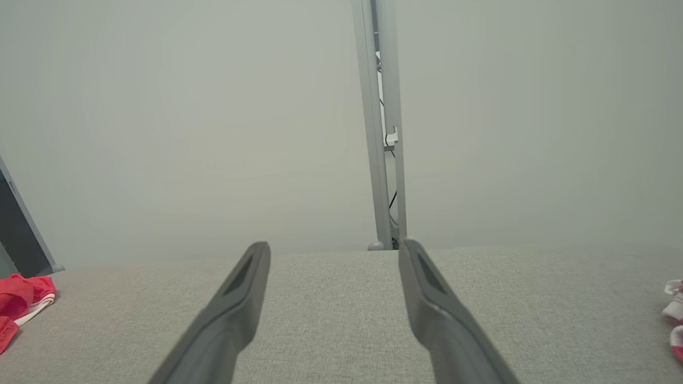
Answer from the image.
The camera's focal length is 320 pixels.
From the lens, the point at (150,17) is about 65.6 centimetres away.
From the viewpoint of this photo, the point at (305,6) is 62.7 centimetres away.
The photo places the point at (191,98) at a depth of 69.8 centimetres.
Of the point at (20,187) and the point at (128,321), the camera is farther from the point at (20,187).
